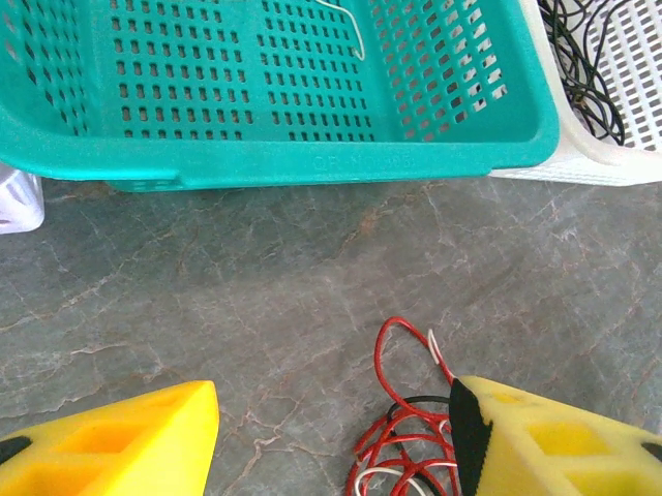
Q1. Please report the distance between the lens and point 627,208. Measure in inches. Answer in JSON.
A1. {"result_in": 16.1}

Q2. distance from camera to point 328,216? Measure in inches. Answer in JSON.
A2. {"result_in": 10.6}

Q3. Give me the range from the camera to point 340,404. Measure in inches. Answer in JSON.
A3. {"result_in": 9.4}

